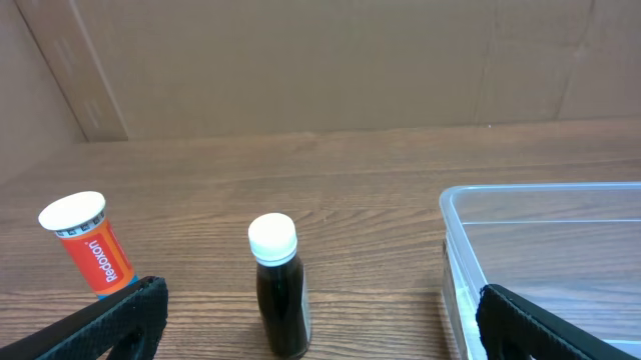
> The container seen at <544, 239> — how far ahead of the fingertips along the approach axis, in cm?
15.0 cm
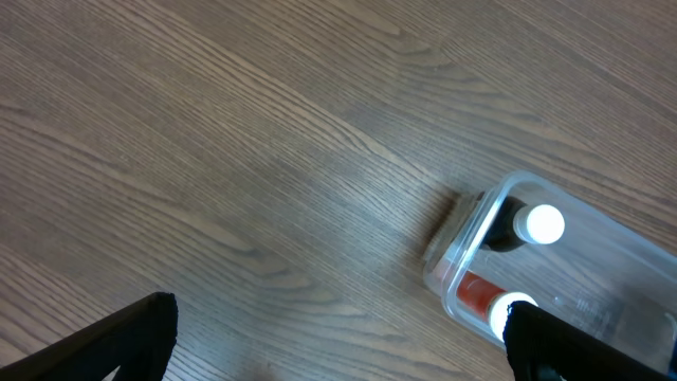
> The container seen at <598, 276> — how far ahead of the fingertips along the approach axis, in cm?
22.6 cm
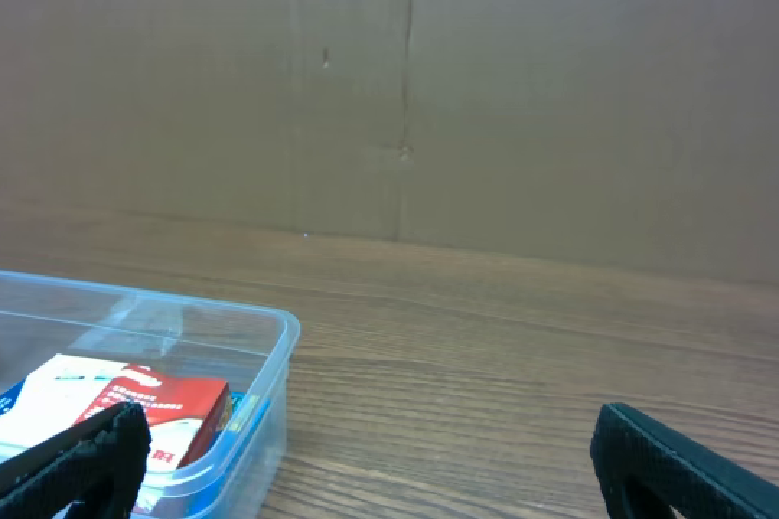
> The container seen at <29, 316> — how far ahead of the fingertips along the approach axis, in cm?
22.1 cm
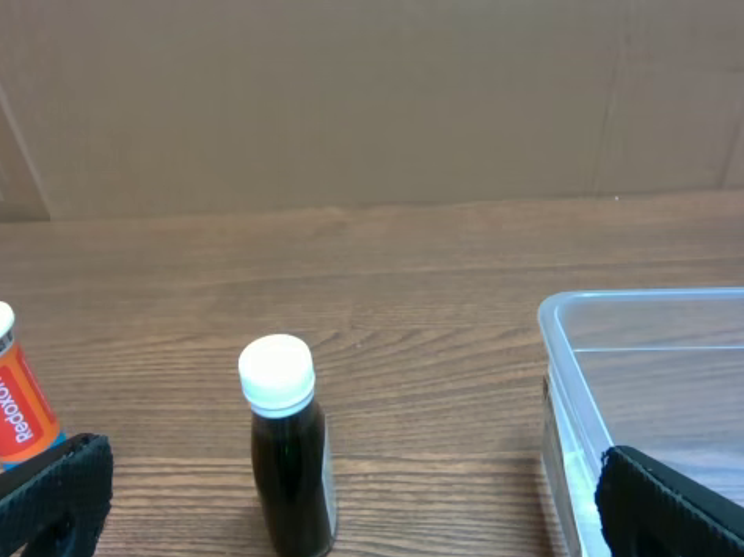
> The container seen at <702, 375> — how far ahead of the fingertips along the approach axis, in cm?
15.0 cm
